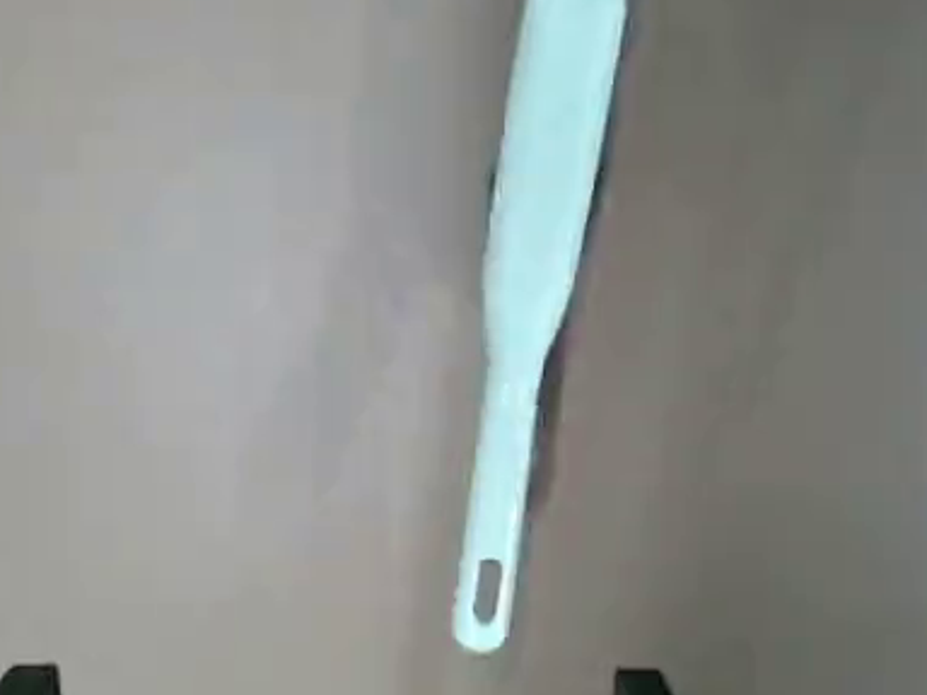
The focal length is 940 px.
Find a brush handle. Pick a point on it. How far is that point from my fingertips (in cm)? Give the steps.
Where the fingertips would meet: pixel (343, 684), depth ~ 15.6 cm
Brush handle: pixel (503, 457), depth ~ 40.9 cm
Ahead = object depth - fingertip depth = 40.9 - 15.6 = 25.3 cm
Right of the fingertips ~ 5.6 cm
Down from the fingertips ~ -1.7 cm
Total distance = sqrt(ahead**2 + right**2 + down**2) = sqrt(25.3**2 + 5.6**2 + (-1.7)**2) = 26.0 cm
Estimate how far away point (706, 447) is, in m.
0.460
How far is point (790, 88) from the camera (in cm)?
40.6
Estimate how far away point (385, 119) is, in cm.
42.1
